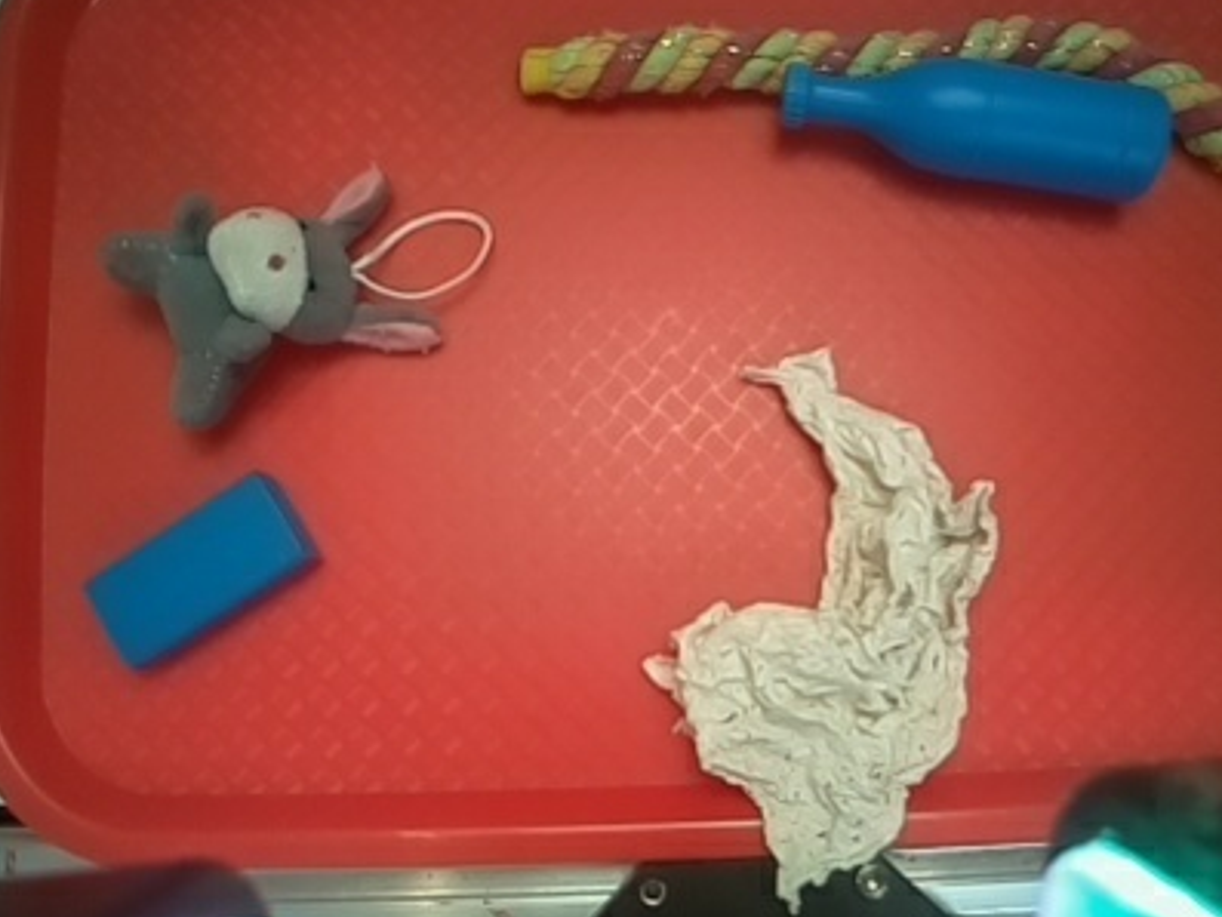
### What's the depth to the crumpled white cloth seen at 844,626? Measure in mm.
279 millimeters, roughly.

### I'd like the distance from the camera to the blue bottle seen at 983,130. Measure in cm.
I'd estimate 27.7 centimeters.

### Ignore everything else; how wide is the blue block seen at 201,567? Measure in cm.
I'd say 3.1 centimeters.

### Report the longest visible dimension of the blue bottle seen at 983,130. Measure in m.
0.111 meters, roughly.

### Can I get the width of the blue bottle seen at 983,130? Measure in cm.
Somewhere near 3.2 centimeters.

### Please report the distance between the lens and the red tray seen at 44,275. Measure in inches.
11.4 inches or so.

